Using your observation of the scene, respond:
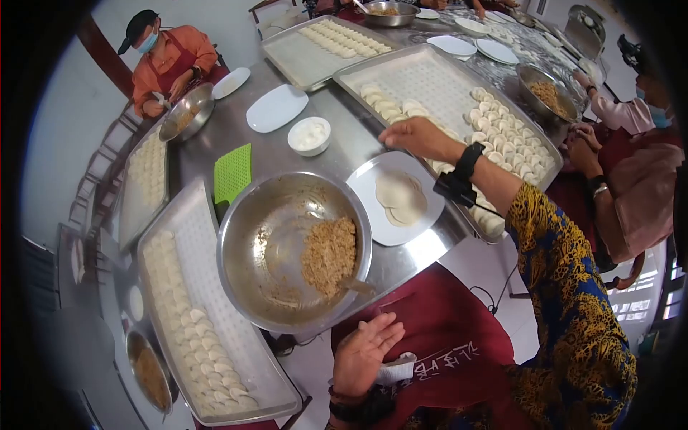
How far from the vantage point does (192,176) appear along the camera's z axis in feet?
2.050

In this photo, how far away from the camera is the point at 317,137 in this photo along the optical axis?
0.454m

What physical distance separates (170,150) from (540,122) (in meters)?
1.384

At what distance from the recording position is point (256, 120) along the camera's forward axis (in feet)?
1.756

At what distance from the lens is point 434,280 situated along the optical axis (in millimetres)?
485

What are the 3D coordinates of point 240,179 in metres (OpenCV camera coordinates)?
(-0.291, -0.093, 0.496)

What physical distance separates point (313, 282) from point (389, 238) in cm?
16.2

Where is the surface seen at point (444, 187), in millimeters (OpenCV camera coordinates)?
(133, -43, 311)

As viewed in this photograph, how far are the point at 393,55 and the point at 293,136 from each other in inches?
17.55

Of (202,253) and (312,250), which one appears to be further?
(202,253)

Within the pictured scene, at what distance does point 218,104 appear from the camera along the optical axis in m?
0.639

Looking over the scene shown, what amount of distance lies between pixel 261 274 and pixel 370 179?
0.963 feet

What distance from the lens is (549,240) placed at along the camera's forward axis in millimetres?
197

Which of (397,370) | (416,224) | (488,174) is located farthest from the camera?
(416,224)

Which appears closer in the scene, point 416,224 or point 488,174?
point 488,174

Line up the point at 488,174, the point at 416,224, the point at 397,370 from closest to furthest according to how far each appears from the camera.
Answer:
the point at 488,174, the point at 397,370, the point at 416,224

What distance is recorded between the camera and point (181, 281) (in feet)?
1.371

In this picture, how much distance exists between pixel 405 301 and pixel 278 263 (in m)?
0.290

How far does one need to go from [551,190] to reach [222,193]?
1036mm

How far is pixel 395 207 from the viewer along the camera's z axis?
1.324 ft

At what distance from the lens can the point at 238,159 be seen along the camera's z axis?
0.522m

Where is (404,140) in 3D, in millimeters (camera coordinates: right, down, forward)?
(80, -126, 342)
